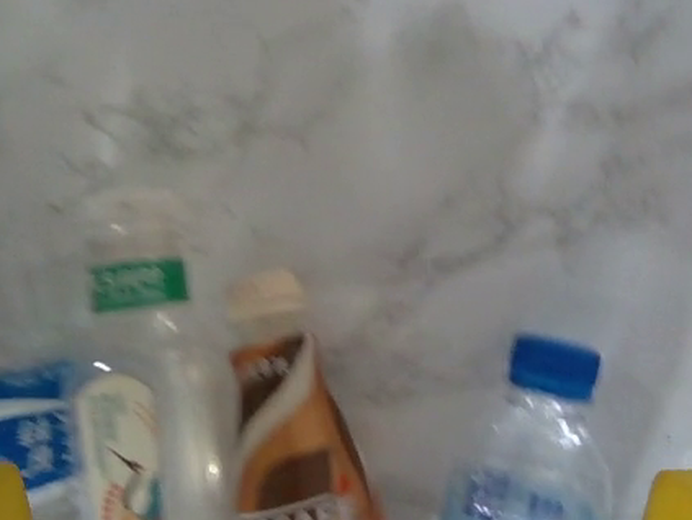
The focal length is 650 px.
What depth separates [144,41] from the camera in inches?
11.77

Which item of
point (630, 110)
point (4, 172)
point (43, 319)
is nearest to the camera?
point (630, 110)

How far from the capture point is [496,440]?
0.25 meters

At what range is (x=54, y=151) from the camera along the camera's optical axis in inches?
12.12

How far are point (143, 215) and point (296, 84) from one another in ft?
0.29

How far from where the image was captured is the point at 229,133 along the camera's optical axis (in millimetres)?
293

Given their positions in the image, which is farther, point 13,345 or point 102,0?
point 102,0

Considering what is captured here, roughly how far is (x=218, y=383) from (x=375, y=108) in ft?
0.44

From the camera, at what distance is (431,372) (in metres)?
0.28

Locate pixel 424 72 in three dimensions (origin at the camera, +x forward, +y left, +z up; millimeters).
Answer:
(278, -34, 81)

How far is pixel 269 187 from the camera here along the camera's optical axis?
0.29m

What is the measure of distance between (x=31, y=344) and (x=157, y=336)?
0.07 meters

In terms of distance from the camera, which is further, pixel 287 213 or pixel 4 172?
pixel 4 172

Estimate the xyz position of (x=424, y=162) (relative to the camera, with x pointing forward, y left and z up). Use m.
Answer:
(0.279, -0.034, 0.042)

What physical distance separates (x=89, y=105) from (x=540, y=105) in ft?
0.68

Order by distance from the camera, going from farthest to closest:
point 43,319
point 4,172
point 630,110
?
point 4,172, point 43,319, point 630,110

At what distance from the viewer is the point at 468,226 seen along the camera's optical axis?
0.28 meters

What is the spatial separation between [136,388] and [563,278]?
6.98 inches

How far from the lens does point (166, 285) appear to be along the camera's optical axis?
258 millimetres

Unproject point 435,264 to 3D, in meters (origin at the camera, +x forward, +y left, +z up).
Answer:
(0.279, -0.039, -0.002)

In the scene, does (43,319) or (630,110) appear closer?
(630,110)

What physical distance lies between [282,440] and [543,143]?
16.1cm

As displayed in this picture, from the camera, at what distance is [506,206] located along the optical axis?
0.900 feet
